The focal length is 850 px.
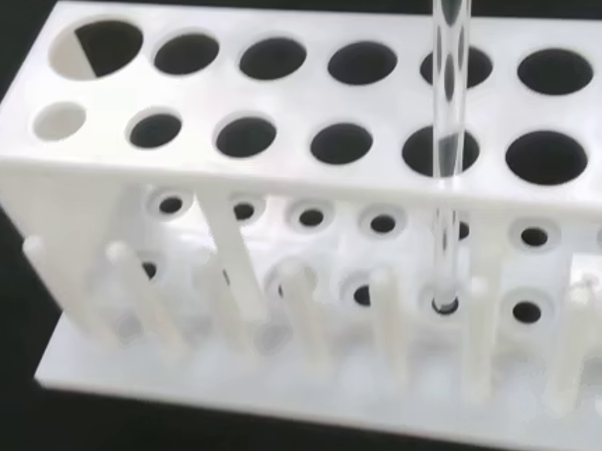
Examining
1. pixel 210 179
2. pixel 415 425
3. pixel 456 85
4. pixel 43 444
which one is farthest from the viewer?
pixel 43 444

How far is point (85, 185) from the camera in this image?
299 millimetres

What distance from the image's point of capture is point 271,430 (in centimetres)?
28.8

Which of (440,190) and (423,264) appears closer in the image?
(440,190)

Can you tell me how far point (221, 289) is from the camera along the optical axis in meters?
0.261

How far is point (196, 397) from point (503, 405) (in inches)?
4.09

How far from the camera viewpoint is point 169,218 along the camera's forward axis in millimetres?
344

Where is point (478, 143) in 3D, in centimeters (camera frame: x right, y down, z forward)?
(4.9, -2.3, 23.5)

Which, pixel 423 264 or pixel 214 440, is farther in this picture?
pixel 423 264

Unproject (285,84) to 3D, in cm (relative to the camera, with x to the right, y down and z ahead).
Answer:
(-0.5, -4.3, 25.8)

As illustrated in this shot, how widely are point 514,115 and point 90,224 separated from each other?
0.515 feet

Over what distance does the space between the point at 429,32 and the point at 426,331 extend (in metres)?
0.101

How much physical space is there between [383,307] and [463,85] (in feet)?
0.236

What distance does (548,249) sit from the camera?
0.308m

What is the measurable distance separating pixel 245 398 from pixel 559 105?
14.1cm

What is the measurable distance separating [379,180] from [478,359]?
70 millimetres

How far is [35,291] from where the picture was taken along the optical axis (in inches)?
13.31

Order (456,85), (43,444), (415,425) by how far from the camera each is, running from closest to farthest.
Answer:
1. (456,85)
2. (415,425)
3. (43,444)

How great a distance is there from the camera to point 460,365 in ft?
0.933

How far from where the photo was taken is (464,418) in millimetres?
274

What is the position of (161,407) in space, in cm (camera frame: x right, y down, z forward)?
(-4.8, 6.3, 29.9)

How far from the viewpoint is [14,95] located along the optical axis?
0.274 m
